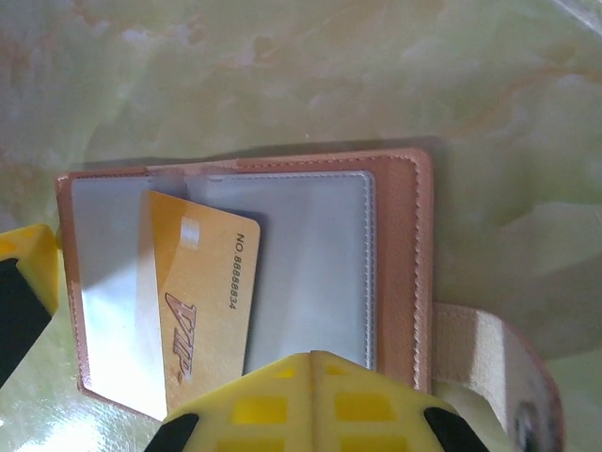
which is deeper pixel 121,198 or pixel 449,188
Pixel 121,198, I'd say.
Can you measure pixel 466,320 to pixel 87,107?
roughly 167 millimeters
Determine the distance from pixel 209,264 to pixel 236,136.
About 45 millimeters, straight-line.
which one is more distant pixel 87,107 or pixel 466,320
Pixel 87,107 is further.
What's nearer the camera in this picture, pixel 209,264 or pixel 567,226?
Going with pixel 567,226.
